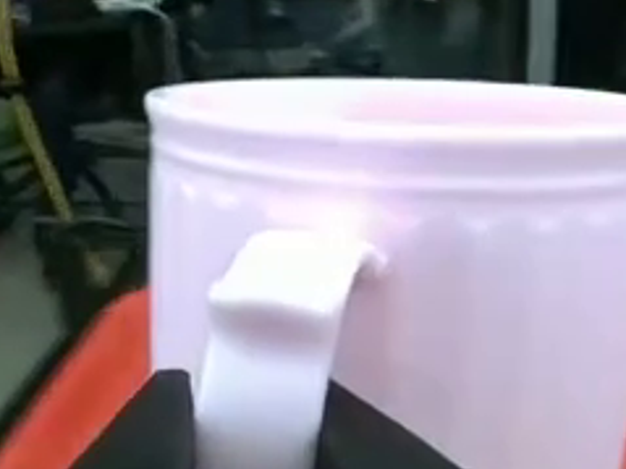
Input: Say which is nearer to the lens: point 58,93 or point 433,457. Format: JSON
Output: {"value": "point 433,457"}
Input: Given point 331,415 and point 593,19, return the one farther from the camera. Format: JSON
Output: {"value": "point 593,19"}
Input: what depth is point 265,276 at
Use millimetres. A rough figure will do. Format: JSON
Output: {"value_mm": 94}
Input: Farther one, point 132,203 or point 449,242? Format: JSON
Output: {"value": "point 132,203"}
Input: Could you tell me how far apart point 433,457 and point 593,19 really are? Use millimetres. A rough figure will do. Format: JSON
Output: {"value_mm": 922}
